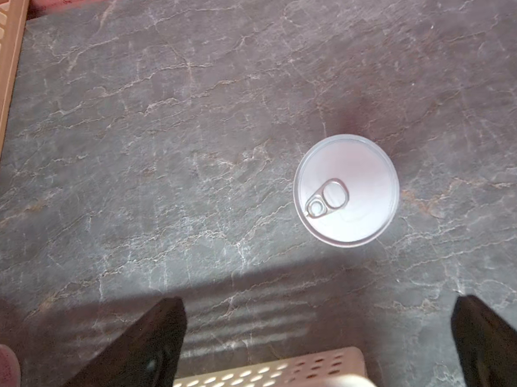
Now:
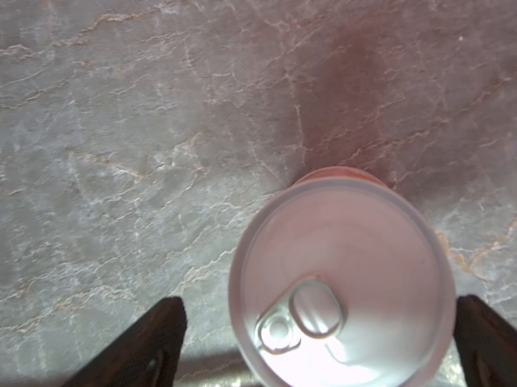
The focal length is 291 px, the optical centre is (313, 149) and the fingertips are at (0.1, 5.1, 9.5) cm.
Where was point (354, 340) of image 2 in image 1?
[353, 209]
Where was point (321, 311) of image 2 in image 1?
[336, 196]
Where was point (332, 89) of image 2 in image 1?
[343, 113]
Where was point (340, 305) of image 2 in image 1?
[346, 192]
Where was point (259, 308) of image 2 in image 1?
[307, 197]
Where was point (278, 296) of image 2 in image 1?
[316, 190]
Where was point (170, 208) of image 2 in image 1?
[250, 182]
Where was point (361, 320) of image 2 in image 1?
[356, 197]
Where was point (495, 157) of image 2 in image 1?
[437, 146]
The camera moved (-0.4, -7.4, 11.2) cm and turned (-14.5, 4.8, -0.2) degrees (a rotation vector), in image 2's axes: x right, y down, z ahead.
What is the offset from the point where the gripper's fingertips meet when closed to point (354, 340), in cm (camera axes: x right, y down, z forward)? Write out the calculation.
Same point in image 1: (353, 209)
Lens distortion: small
With the camera's turn undone = (353, 209) rotated by (14.5, -4.8, 0.2) degrees = (328, 134)
Parallax in y = 134 − 340 = -206 px
Pixels from centre = 134 − 149 = -15 px
Depth = (focal length × move down − pixels from centre × move ahead) ÷ parallax = (291 × (-7.4) − (-15) × 11.2) ÷ (-206) = (-2153.4 − (-168)) ÷ (-206) = -1985.4 ÷ (-206) = 9.6 cm
Right of the camera ≈ 1.3 cm
Down from the camera ≈ 5.9 cm
From the fingertips = (right, down, depth) − fingertips = (1.3, 5.9, 9.6) − (0.1, 5.1, 9.5) = (1.2, 0.8, 0.1) cm
Between the fingers? yes
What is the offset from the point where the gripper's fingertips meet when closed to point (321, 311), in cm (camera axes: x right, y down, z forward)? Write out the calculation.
Same point in image 1: (336, 196)
Lens distortion: small
With the camera's turn undone = (336, 196) rotated by (14.5, -4.8, 0.2) degrees = (311, 122)
Parallax in y = 122 − 311 = -189 px
Pixels from centre = 122 − 149 = -27 px
Depth = (focal length × move down − pixels from centre × move ahead) ÷ parallax = (291 × (-7.4) − (-27) × 11.2) ÷ (-189) = (-2153.4 − (-302.4)) ÷ (-189) = -1851 ÷ (-189) = 9.8 cm
Right of the camera ≈ 0.3 cm
Down from the camera ≈ 5.1 cm
From the fingertips = (right, down, depth) − fingertips = (0.3, 5.1, 9.8) − (0.1, 5.1, 9.5) = (0.2, 0.0, 0.3) cm
Between the fingers? yes
